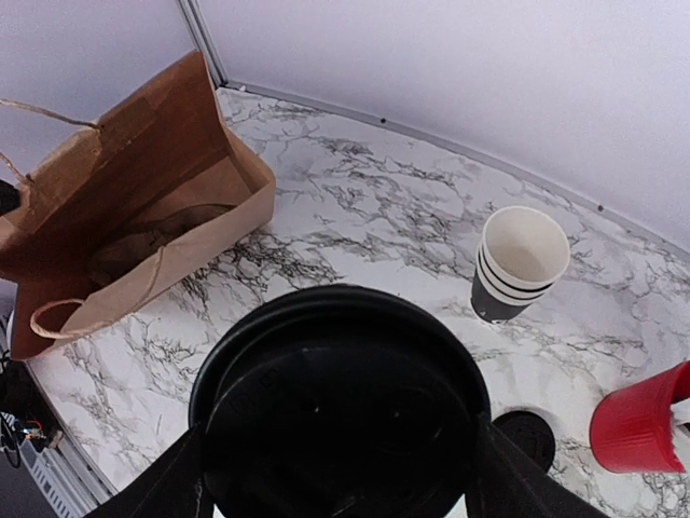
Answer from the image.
[INFO] straight-line distance the surface at (640,99) to the surface at (452,209): 31.6 cm
[INFO] the surface at (452,209) z distance from camera: 52.0 cm
[INFO] viewer distance to the surface at (237,491): 8.3 cm
[INFO] the surface at (560,85) depth value: 40.0 cm
